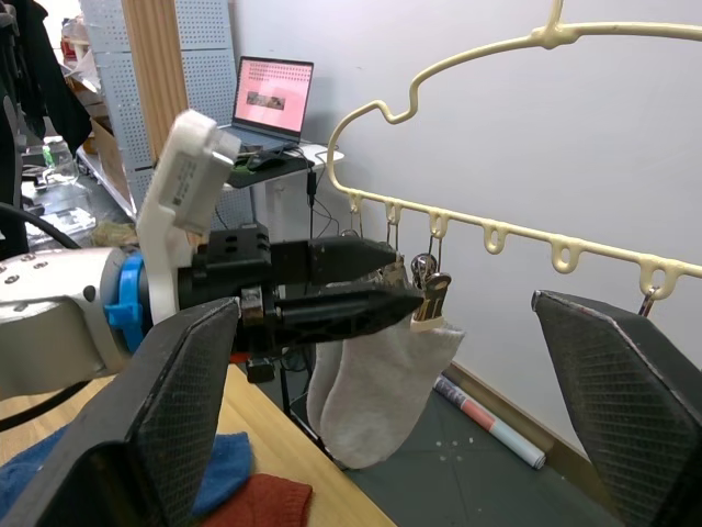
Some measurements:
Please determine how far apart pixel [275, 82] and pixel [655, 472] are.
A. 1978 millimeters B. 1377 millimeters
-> B
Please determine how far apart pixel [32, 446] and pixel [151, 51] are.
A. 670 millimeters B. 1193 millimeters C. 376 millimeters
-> C
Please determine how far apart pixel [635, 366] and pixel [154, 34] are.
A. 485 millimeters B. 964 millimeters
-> A
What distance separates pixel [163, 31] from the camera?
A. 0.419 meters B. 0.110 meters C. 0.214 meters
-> A
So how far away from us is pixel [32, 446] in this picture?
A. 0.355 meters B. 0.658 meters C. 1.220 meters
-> A
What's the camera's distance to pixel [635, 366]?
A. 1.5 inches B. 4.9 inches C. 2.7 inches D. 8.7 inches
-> C
